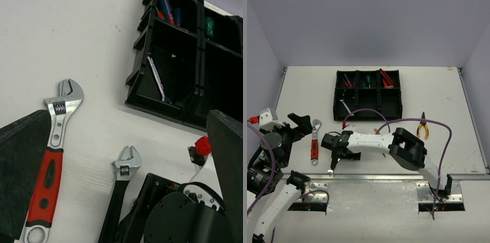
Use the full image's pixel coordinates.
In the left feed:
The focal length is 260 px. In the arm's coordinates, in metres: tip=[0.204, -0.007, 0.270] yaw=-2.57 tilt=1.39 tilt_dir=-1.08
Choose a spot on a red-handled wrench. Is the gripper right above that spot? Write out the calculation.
Red-handled wrench: at (48, 174)
Spot straight below the gripper: (59, 181)
Error right in the image: about -0.017 m
Error up in the image: about 0.009 m
Image right, in the arm's axes = (cos(yaw), sin(yaw)) = (cos(-2.57), sin(-2.57)) = (-0.841, -0.541)
Image up, in the arm's axes = (-sin(yaw), cos(yaw)) = (0.541, -0.841)
Move = error right * image right + error up * image up = -0.017 * (-0.841, -0.541) + 0.009 * (0.541, -0.841) = (0.019, 0.002) m
Target = tip + move = (0.204, -0.007) + (0.019, 0.002) = (0.223, -0.005) m
Distance to move = sqrt(0.019^2 + 0.002^2) = 0.019 m
Lined up (within 0.02 m)? 0.019 < 0.02, so yes
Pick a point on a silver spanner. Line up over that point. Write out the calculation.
Silver spanner: at (156, 76)
Spot straight below the gripper: (59, 181)
Error right in the image: about 0.167 m
Error up in the image: about 0.219 m
Image right, in the arm's axes = (cos(yaw), sin(yaw)) = (cos(-2.57), sin(-2.57)) = (-0.841, -0.541)
Image up, in the arm's axes = (-sin(yaw), cos(yaw)) = (0.541, -0.841)
Move = error right * image right + error up * image up = 0.167 * (-0.841, -0.541) + 0.219 * (0.541, -0.841) = (-0.022, -0.275) m
Target = tip + move = (0.204, -0.007) + (-0.022, -0.275) = (0.182, -0.282) m
Distance to move = sqrt((-0.022)^2 + (-0.275)^2) = 0.276 m
Lined up to begin with (within 0.02 m)? 0.276 >= 0.02, so no
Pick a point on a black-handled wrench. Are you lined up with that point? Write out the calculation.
Black-handled wrench: at (118, 193)
Spot straight below the gripper: (59, 181)
Error right in the image: about 0.093 m
Error up in the image: about -0.011 m
Image right, in the arm's axes = (cos(yaw), sin(yaw)) = (cos(-2.57), sin(-2.57)) = (-0.841, -0.541)
Image up, in the arm's axes = (-sin(yaw), cos(yaw)) = (0.541, -0.841)
Move = error right * image right + error up * image up = 0.093 * (-0.841, -0.541) + (-0.011) * (0.541, -0.841) = (-0.084, -0.041) m
Target = tip + move = (0.204, -0.007) + (-0.084, -0.041) = (0.120, -0.048) m
Distance to move = sqrt((-0.084)^2 + (-0.041)^2) = 0.093 m
Lined up (within 0.02 m)? 0.093 >= 0.02, so no
